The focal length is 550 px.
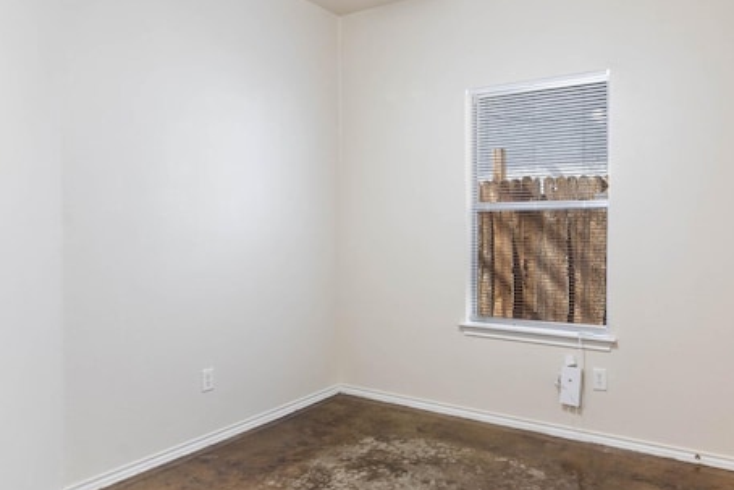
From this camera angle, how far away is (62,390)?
2485mm

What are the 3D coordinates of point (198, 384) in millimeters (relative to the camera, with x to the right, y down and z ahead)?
(-906, 753, 3108)

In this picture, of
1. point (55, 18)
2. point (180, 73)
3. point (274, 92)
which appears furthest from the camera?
point (274, 92)

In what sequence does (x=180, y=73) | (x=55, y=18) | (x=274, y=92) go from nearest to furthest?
1. (x=55, y=18)
2. (x=180, y=73)
3. (x=274, y=92)

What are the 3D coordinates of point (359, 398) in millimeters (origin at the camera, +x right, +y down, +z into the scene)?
(-41, 1078, 3931)

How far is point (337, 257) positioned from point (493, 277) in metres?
1.18

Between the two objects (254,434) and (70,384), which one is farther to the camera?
(254,434)

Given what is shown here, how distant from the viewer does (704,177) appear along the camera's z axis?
2638mm

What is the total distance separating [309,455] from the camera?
298 cm

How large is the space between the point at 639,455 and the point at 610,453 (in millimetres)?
146

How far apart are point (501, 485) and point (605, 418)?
829 mm

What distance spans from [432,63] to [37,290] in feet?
8.26

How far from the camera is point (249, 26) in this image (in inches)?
132

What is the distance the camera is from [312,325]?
12.6 feet

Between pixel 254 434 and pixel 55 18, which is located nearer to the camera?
pixel 55 18

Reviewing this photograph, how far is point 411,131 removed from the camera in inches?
145

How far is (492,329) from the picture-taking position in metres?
3.37

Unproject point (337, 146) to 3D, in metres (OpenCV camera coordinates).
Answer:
(-0.21, -0.71, 4.01)

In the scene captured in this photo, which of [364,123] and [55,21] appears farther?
[364,123]

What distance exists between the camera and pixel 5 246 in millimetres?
2043

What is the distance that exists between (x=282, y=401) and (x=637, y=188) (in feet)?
8.19

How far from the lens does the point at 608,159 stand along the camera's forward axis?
9.65ft

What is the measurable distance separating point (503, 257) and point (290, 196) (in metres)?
1.43
